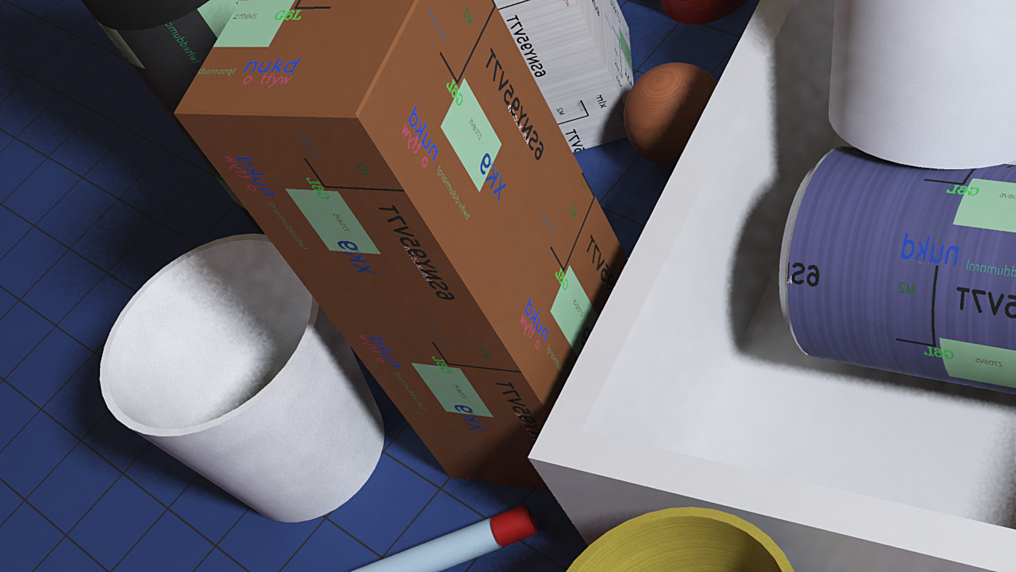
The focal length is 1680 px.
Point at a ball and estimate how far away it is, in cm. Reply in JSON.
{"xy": [666, 110], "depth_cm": 65.9}
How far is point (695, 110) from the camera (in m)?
0.659
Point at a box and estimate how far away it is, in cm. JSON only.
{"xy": [417, 207], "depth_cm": 48.5}
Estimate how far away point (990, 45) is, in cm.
51.8
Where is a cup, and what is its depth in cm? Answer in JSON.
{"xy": [224, 359], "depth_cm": 66.7}
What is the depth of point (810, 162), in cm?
65.0
